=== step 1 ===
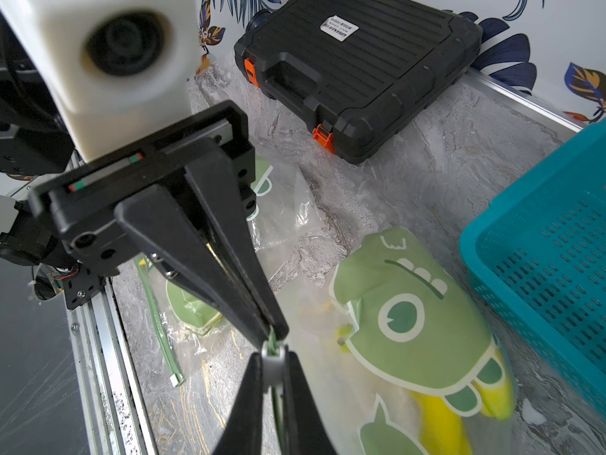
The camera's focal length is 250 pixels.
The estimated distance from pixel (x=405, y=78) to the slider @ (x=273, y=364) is 0.443m.
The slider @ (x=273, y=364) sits 0.085m from the camera.
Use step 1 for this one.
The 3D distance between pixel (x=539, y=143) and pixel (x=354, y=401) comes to 0.438m.
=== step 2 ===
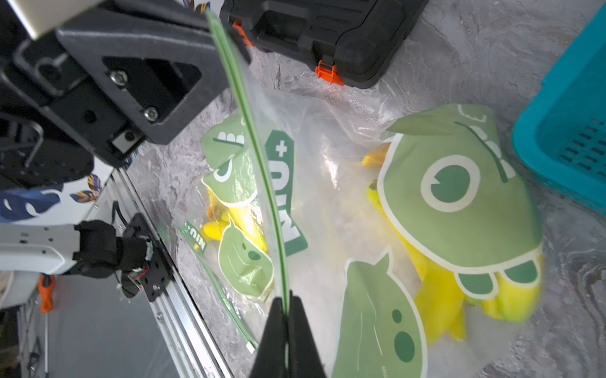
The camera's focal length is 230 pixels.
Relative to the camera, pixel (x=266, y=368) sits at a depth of 0.063m.
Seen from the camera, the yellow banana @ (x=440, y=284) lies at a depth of 0.231m.
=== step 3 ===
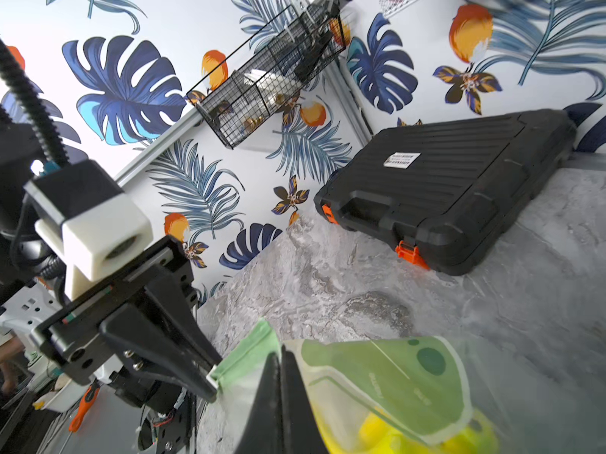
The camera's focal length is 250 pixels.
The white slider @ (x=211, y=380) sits 0.155m from the camera.
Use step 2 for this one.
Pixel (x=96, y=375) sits 0.483m from the camera.
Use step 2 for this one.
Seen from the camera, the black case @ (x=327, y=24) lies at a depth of 0.335m.
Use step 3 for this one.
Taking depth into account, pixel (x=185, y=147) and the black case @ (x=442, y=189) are 0.629m apart.
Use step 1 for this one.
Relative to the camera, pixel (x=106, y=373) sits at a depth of 0.372m.
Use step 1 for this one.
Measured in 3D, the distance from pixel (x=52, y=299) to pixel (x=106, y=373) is 0.188m.
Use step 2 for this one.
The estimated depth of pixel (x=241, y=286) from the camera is 0.343m.
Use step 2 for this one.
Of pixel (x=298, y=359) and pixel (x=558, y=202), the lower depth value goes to pixel (x=298, y=359).
